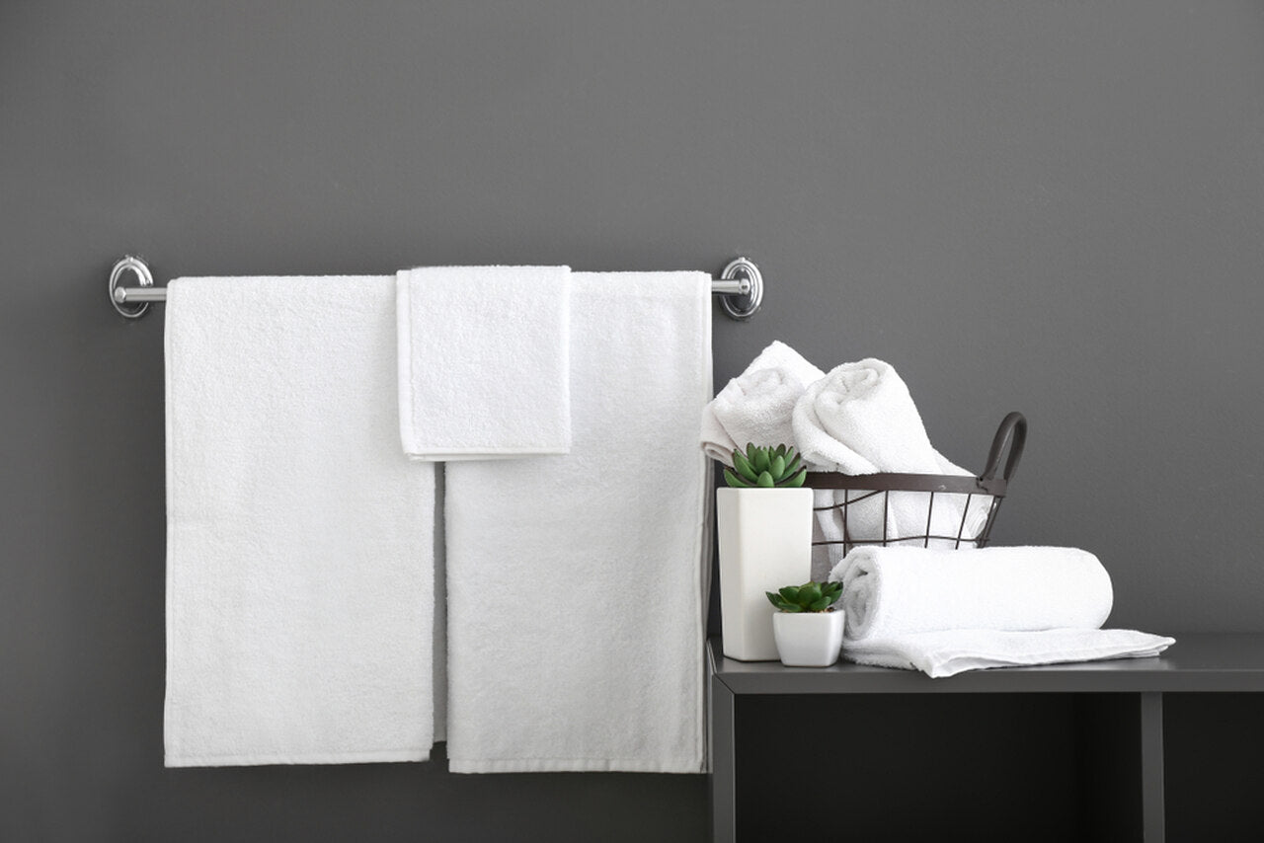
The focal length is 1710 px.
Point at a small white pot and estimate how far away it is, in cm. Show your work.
Location: (758, 563)
Edges: (743, 659), (771, 490)
Size in pixels = √((771 - 743)² + (659 - 490)²) = 171 px
Physical size ≈ 14.9 cm
Distance = focal length × physical size / size in pixels = 1710 × 14.9 / 171 = 149.0 cm
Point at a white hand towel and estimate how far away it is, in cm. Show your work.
Location: (591, 554)
Edges: (545, 770), (651, 273)
Size in pixels = √((651 - 545)² + (770 - 273)²) = 508 px
Physical size ≈ 49.5 cm
Distance = focal length × physical size / size in pixels = 1710 × 49.5 / 508 = 166.6 cm
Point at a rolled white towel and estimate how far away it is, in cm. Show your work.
Location: (971, 590)
Edges: (829, 577), (1110, 588)
Size in pixels = √((1110 - 829)² + (588 - 577)²) = 281 px
Physical size ≈ 24.0 cm
Distance = focal length × physical size / size in pixels = 1710 × 24.0 / 281 = 146.0 cm
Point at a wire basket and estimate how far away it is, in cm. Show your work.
Location: (917, 503)
Edges: (820, 523), (1009, 481)
Size in pixels = √((1009 - 820)² + (523 - 481)²) = 194 px
Physical size ≈ 17.4 cm
Distance = focal length × physical size / size in pixels = 1710 × 17.4 / 194 = 153.4 cm
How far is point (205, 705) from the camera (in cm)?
166.3
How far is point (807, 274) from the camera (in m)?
1.77
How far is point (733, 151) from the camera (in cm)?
177.3
